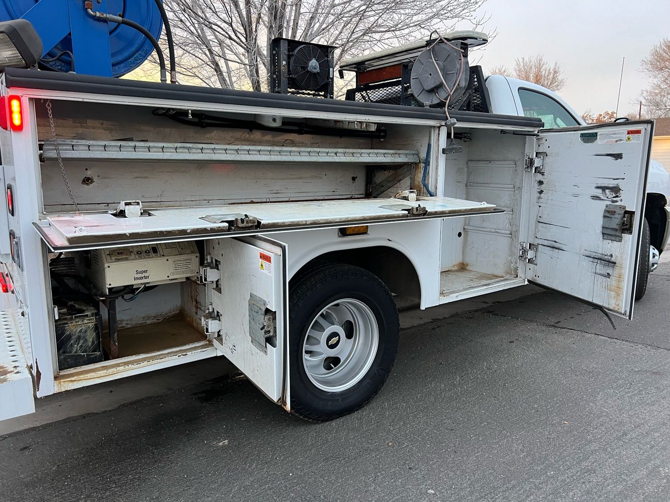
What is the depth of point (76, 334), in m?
2.67
